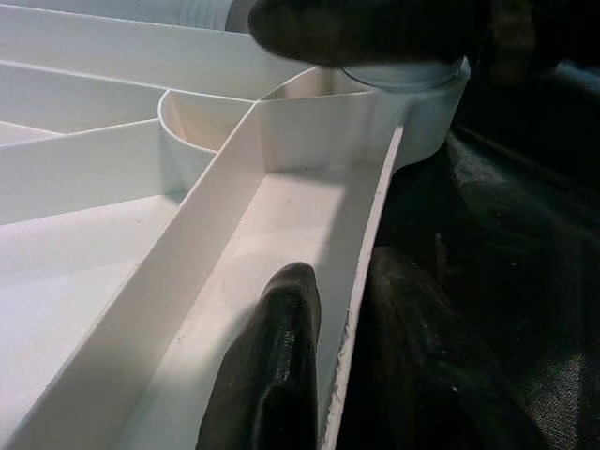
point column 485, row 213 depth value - 14.7 centimetres
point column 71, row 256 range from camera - 14.8 centimetres
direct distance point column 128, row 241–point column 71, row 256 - 2.2 centimetres
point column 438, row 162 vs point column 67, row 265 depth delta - 2.4 centimetres
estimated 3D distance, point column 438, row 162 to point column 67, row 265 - 15.8 centimetres
